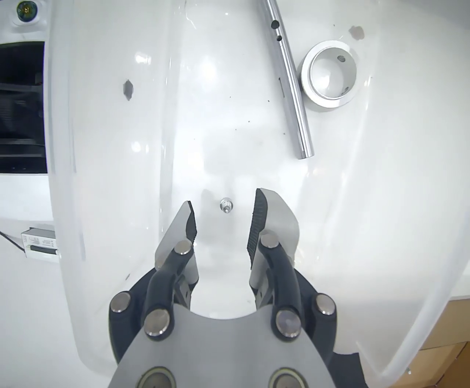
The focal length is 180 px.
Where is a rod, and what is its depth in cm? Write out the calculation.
Position in the image: (290, 92)
Endpoints: (278, 80), (296, 75)
Span in the image = sqrt((296 - 278)^2 + (80 - 75)^2) = 19 px
Real span: about 1.5 cm
Distance from the camera = focal length * real span / span in the image = 180 * 1.5 / 19 = 14.2 cm
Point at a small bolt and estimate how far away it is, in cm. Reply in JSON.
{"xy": [226, 204], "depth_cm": 17.4}
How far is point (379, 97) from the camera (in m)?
0.151
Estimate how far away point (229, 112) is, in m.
0.155
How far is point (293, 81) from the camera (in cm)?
14.3
